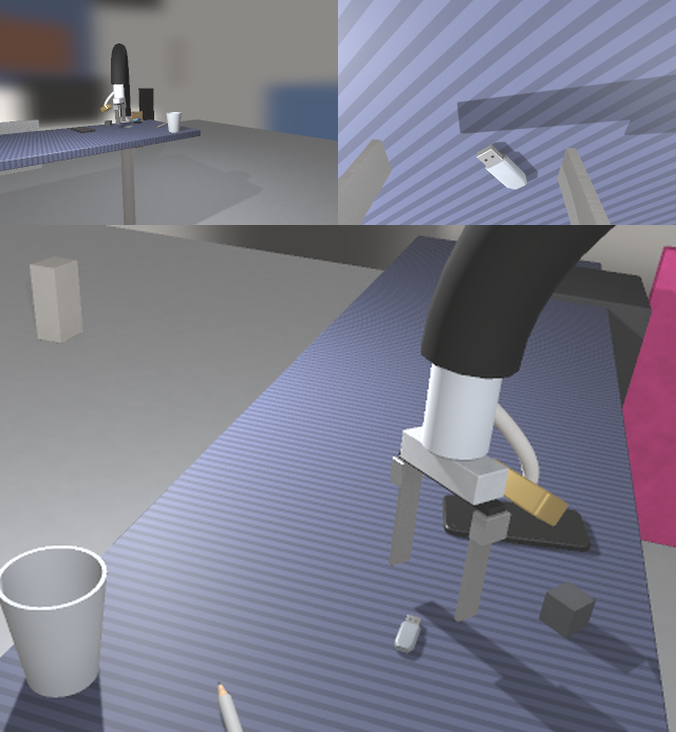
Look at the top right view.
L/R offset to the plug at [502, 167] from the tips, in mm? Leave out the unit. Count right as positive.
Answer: 15
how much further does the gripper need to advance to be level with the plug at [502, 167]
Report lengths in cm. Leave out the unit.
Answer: 2.1
